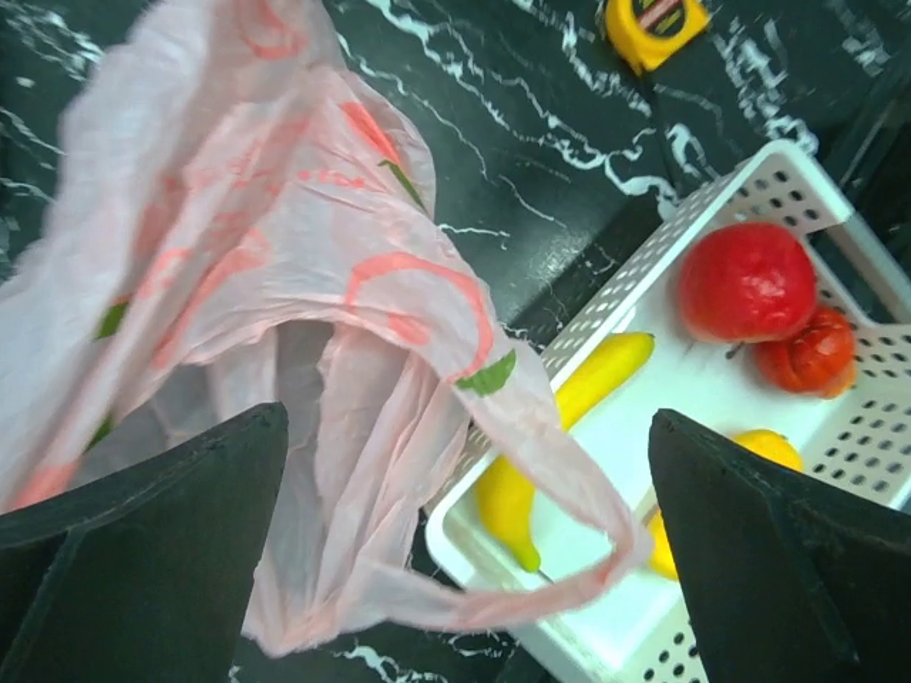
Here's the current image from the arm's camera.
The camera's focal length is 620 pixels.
Which way is the bag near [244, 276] from the gripper, left or right?
left
Give the horizontal offset in the image from the fingertips to the basket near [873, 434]. In cm, please.
right by 26.6cm
Along the approach direction, how far is the banana near [504, 491] past the fingertips, in cm?
8.0cm
Before grasping the banana near [504, 491], should you move the gripper right?
yes
